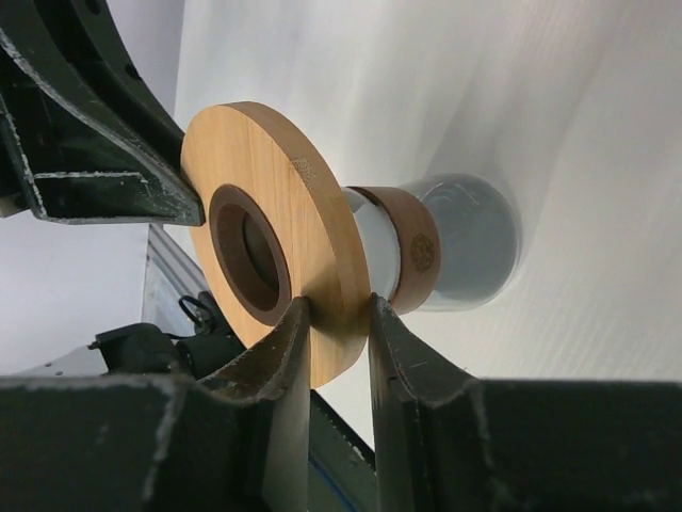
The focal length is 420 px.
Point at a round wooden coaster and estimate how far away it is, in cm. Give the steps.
Position in the image: (278, 240)
Edge pixels: (227, 104), (327, 381)
Apparent size = sqrt((327 - 227)^2 + (381 - 104)^2) = 294 px
True size ≈ 10.4 cm
Depth = focal length * true size / apparent size = 420 * 10.4 / 294 = 14.9 cm
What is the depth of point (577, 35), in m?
0.216
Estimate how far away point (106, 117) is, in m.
0.180
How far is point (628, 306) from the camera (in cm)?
21.0
